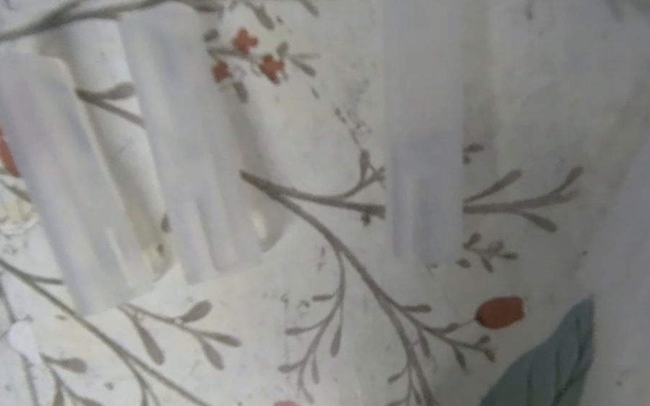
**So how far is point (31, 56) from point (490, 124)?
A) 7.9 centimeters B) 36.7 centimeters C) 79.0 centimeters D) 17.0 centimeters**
A

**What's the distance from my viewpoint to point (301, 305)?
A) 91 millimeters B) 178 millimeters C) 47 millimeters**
A

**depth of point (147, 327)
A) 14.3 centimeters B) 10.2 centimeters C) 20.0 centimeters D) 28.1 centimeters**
B

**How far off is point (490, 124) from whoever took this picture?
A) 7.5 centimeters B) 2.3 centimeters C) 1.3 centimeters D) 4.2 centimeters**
A

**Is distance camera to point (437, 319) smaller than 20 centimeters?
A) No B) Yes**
B

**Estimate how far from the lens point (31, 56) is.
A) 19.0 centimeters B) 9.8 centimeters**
B

